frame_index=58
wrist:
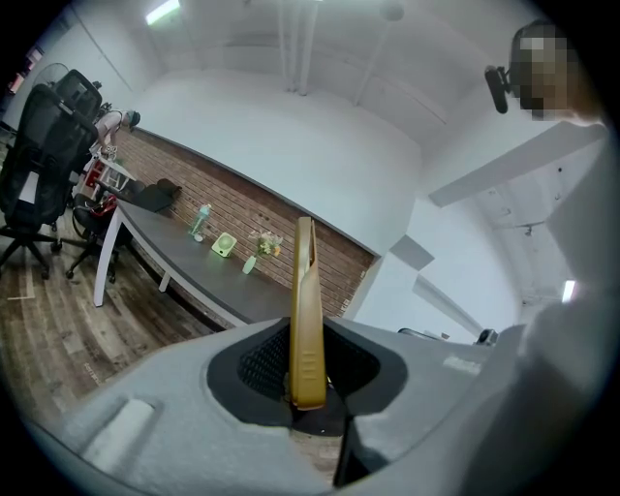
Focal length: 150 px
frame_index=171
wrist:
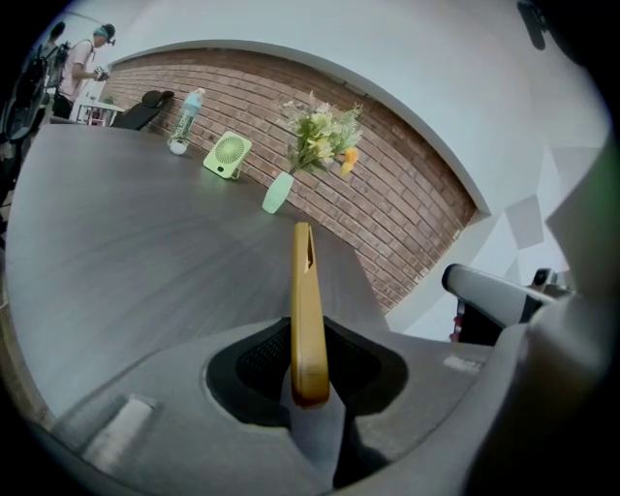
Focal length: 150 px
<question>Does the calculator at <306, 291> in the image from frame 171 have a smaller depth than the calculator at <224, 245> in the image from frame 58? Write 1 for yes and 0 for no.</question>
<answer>1</answer>
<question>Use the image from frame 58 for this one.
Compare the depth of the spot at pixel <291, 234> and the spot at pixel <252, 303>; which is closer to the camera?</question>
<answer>the spot at pixel <252, 303></answer>
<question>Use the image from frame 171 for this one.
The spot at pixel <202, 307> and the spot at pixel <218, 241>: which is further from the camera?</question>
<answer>the spot at pixel <218, 241></answer>
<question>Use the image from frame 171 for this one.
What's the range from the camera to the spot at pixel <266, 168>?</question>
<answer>2.2 feet</answer>
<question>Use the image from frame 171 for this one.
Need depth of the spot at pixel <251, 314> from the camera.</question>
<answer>0.5 feet</answer>
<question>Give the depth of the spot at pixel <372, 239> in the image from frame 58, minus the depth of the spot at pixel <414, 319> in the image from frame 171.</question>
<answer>1.9 feet</answer>
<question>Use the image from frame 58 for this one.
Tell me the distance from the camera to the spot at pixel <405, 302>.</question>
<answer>3.9 feet</answer>
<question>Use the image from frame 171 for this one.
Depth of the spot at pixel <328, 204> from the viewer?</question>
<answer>2.3 feet</answer>
